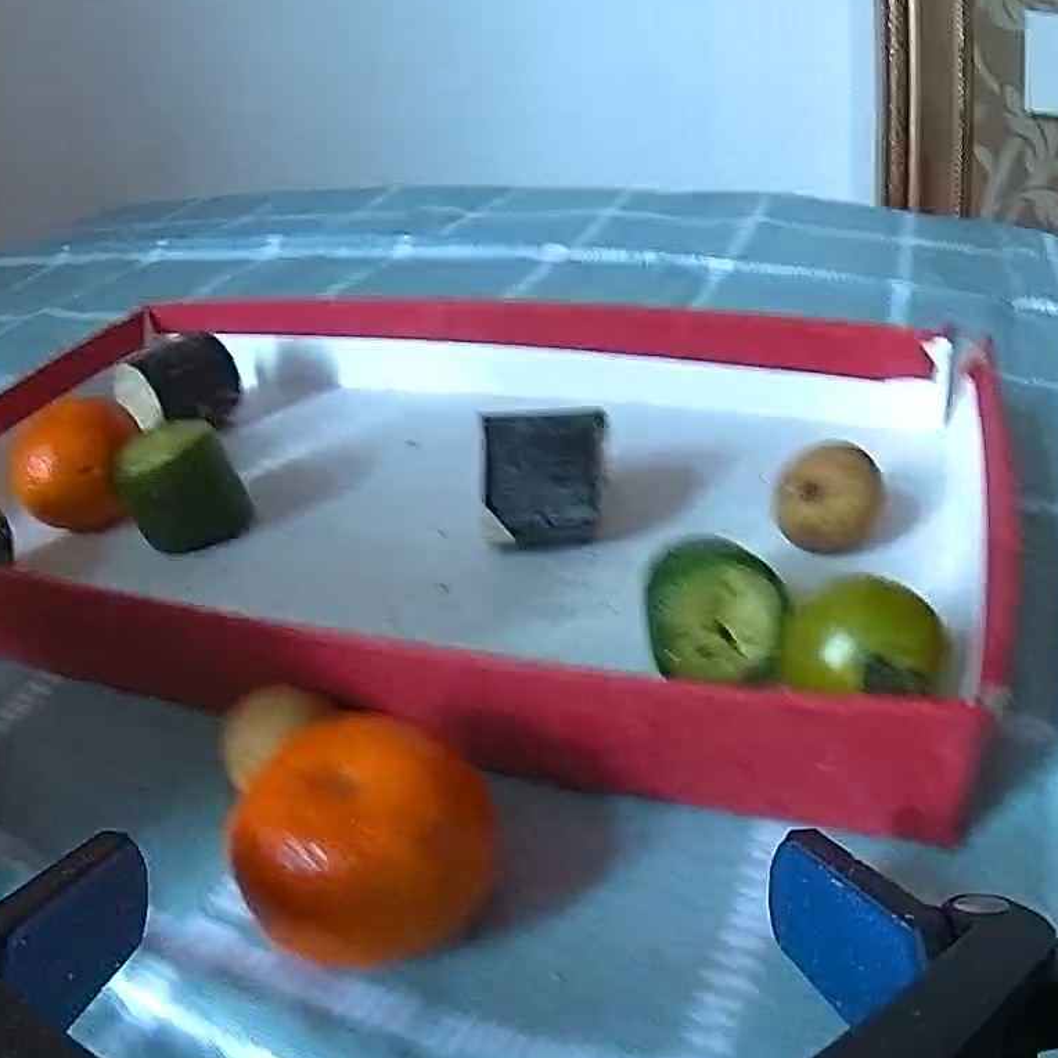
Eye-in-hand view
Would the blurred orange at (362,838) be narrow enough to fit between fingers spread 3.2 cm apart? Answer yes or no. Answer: no
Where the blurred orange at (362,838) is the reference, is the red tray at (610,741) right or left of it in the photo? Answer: right
